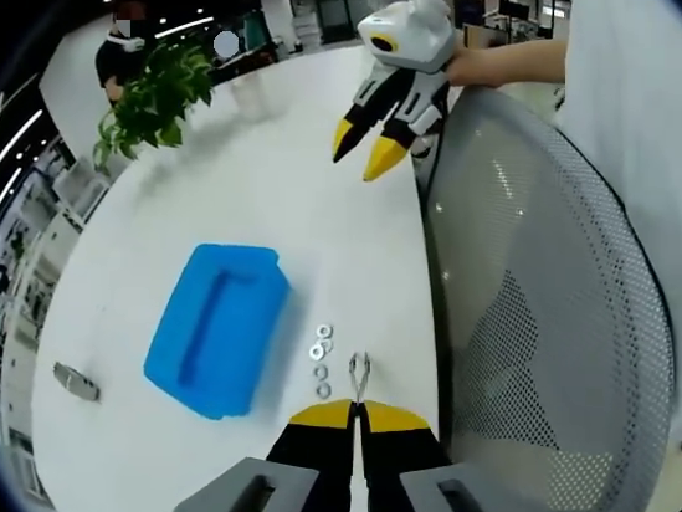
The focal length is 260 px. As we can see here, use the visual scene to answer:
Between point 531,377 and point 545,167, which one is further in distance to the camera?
point 545,167

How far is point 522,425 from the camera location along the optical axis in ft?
0.401

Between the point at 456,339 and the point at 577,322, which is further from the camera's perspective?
the point at 456,339

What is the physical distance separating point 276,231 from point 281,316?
122 millimetres

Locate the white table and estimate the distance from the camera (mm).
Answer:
(323, 224), 327 mm

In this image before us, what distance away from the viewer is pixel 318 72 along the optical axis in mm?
843

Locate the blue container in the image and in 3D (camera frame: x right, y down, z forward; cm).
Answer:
(216, 328), at (-14.3, 8.0, 26.8)

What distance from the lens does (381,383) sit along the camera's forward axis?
20.4 centimetres

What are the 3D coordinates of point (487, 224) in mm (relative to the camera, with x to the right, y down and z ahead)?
(141, -33, 226)

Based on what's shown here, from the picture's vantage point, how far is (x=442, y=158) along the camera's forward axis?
299 millimetres

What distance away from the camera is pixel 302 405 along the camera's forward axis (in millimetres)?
205

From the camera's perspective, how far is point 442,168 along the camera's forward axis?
0.300 m

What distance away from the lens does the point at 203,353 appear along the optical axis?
9.93 inches

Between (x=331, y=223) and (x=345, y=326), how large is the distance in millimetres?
137

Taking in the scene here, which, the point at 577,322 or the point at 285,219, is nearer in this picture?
the point at 577,322

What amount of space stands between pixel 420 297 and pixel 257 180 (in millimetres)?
331

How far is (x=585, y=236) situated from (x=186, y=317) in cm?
37.9

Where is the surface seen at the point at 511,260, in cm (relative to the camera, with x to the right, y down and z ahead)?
(14.4, 0.2, 19.0)

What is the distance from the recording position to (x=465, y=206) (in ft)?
0.854
